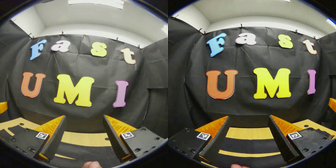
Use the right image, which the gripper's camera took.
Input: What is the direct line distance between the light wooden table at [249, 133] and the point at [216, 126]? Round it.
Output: 61cm
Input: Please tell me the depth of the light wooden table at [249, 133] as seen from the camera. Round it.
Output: 54cm
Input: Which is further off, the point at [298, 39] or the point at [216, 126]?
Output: the point at [298, 39]
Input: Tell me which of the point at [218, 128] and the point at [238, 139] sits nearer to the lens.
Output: the point at [218, 128]
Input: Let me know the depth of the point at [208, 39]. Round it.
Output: 72cm
